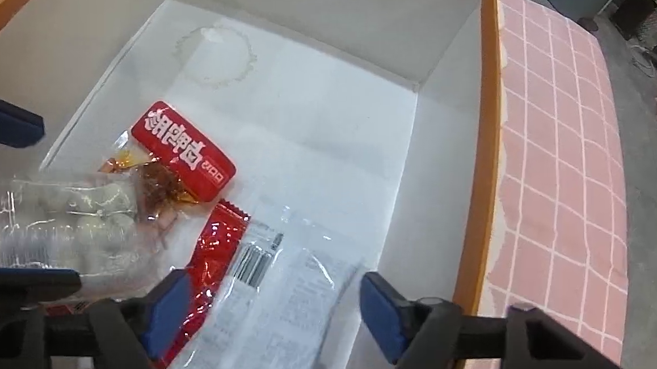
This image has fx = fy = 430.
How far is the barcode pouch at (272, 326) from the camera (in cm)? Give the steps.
True size ≈ 6.4 cm
Endpoints: (215, 295), (319, 352)
Apparent size = √((319 - 215)² + (352 - 295)²) = 119 px
Distance = focal length × true size / apparent size = 430 × 6.4 / 119 = 23.1 cm
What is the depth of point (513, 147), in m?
0.313
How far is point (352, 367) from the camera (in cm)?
20.6
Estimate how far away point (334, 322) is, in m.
0.224
